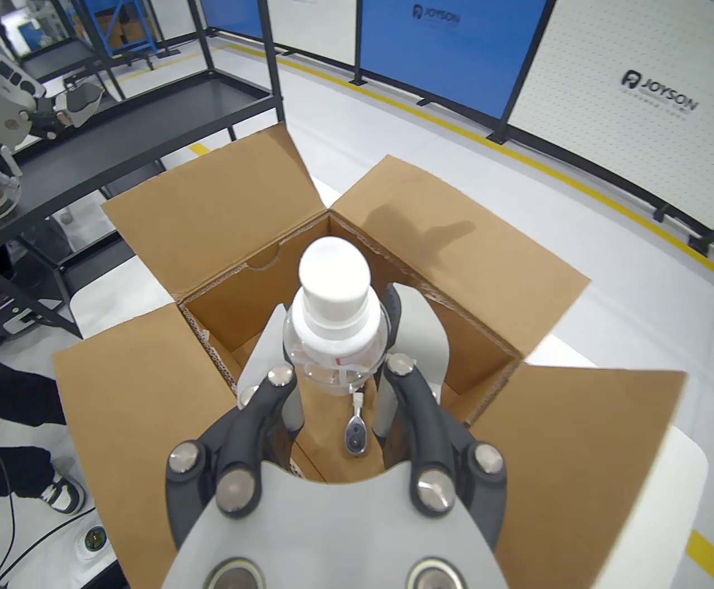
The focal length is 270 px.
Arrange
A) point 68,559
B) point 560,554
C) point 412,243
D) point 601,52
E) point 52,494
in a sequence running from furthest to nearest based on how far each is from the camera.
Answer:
point 601,52
point 52,494
point 68,559
point 412,243
point 560,554

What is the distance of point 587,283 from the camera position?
0.897 ft

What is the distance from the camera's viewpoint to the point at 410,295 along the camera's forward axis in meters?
0.111

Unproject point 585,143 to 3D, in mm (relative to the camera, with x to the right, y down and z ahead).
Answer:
(1614, -1053, 1629)

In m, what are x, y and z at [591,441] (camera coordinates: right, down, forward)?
(0.154, 0.088, 0.158)

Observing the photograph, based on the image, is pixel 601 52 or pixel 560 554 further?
pixel 601 52

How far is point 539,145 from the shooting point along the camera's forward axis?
71.42 inches

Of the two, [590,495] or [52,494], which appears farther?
[52,494]

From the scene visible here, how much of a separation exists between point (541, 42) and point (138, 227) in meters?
2.381

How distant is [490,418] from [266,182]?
1.157 feet

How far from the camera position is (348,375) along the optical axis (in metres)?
0.093

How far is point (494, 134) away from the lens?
1919 mm

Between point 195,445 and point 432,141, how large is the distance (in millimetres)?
2281

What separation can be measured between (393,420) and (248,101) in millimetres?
876

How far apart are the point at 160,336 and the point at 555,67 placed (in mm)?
2431

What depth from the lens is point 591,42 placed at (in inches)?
50.40

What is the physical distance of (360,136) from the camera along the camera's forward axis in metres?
1.919

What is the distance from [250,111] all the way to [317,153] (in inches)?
48.89

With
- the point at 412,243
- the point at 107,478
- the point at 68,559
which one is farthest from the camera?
the point at 68,559

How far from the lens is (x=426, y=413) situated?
0.242 ft

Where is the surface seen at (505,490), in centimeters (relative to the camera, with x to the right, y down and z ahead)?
(3.8, 4.5, 6.2)

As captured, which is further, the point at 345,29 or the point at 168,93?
the point at 345,29

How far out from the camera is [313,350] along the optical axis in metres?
0.085
